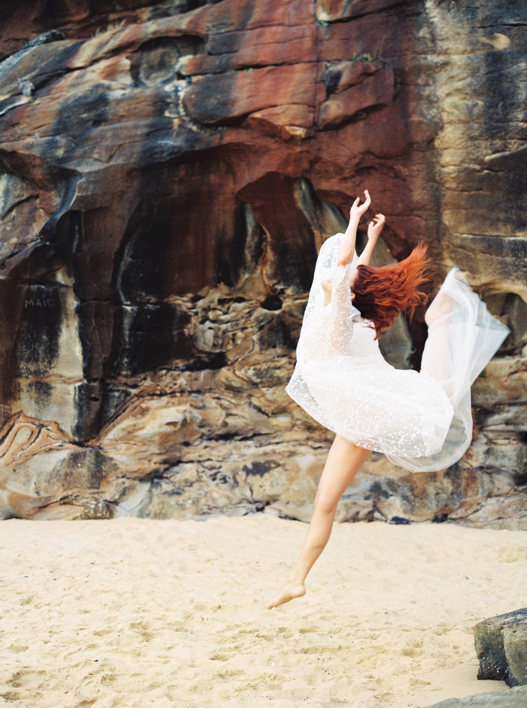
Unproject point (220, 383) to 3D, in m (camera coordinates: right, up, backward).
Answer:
(-0.44, -0.30, -6.30)

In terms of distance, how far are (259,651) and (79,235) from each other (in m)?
3.98

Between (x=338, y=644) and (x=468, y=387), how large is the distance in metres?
1.57

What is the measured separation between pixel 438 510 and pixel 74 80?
5296 millimetres

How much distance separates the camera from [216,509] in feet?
19.3

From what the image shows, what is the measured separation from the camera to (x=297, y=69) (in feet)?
17.1

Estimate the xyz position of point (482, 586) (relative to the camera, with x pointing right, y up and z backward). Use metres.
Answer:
(1.58, -1.67, -4.41)

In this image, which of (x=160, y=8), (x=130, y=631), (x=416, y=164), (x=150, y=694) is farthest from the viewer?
(x=160, y=8)

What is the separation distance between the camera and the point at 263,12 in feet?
17.6

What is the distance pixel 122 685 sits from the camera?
105 inches

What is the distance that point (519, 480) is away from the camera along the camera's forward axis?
18.9ft

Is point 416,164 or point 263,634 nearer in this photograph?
point 263,634

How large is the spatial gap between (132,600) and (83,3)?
585 cm

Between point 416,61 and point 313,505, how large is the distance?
4.12m

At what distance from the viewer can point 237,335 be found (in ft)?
20.6

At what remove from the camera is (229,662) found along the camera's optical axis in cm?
300

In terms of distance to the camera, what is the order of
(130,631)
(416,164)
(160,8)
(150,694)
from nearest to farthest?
(150,694) < (130,631) < (416,164) < (160,8)

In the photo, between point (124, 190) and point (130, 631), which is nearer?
point (130, 631)

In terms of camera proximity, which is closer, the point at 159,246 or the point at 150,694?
the point at 150,694

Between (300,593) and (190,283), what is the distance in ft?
12.7

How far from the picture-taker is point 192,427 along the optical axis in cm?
613

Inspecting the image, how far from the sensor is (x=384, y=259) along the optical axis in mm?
5738

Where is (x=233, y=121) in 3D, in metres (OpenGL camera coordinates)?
(-0.27, 2.03, -5.34)
